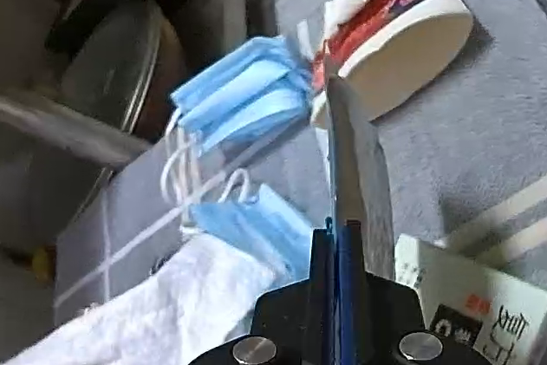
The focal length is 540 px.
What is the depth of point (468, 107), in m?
0.23
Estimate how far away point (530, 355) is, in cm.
15.8
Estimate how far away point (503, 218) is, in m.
0.20
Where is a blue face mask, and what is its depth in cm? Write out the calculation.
Location: (257, 89)
Endpoints: (221, 59), (263, 134)
Span in pixels = sqrt((263 - 221)**2 + (134 - 59)**2) = 86 px
Actual span ~ 5.0 cm
Depth = focal length * actual span / span in pixels = 540 * 5.0 / 86 = 31.4 cm
